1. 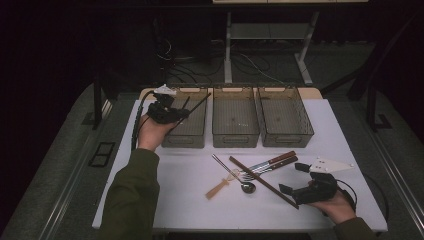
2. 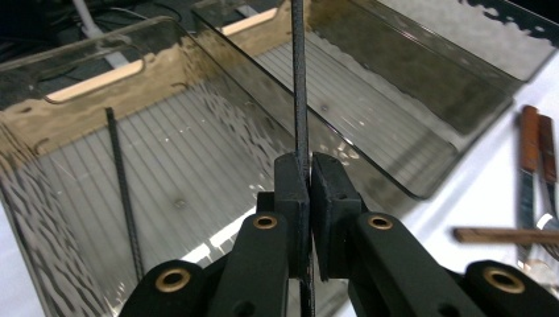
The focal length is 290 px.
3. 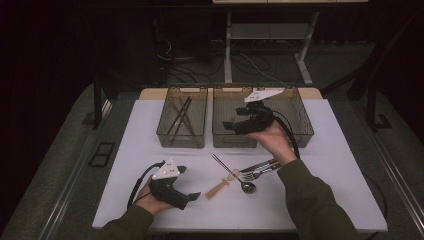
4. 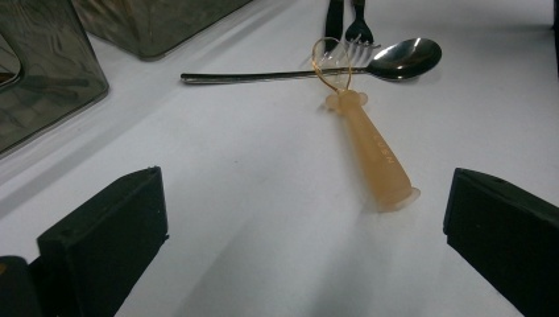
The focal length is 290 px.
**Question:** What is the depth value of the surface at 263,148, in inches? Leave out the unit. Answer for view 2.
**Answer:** 9.2

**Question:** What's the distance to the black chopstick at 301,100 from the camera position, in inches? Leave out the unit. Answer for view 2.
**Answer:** 4.3

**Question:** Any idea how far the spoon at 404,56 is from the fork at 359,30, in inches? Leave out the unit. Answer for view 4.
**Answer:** 2.1

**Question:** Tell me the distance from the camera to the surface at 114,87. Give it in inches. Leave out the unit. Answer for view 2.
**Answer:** 10.4

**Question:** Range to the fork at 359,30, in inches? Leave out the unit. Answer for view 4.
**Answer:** 9.4

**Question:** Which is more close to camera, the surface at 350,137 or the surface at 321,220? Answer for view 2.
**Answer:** surface at 321,220

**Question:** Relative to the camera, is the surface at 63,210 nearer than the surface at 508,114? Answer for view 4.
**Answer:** Yes

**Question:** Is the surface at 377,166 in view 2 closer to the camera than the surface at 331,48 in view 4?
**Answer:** Yes

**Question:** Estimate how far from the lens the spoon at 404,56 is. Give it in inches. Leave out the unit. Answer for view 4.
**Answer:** 8.0

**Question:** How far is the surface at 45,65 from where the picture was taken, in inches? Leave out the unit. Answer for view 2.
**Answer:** 8.5

